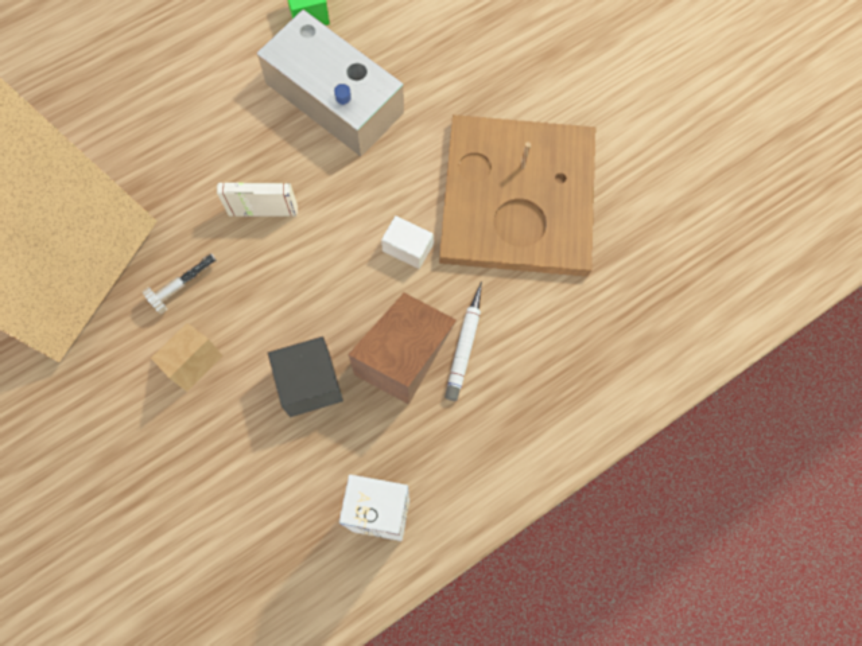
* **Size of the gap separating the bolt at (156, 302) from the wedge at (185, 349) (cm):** 1.8 centimetres
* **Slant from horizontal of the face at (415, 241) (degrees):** 0 degrees
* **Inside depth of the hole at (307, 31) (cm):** 0.6 centimetres
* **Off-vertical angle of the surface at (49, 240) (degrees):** 22 degrees
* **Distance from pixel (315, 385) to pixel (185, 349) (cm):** 10.8 centimetres
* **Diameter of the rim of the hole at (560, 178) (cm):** 1.0 centimetres
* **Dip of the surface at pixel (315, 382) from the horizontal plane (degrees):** 0 degrees
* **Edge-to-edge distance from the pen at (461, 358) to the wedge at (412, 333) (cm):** 0.7 centimetres
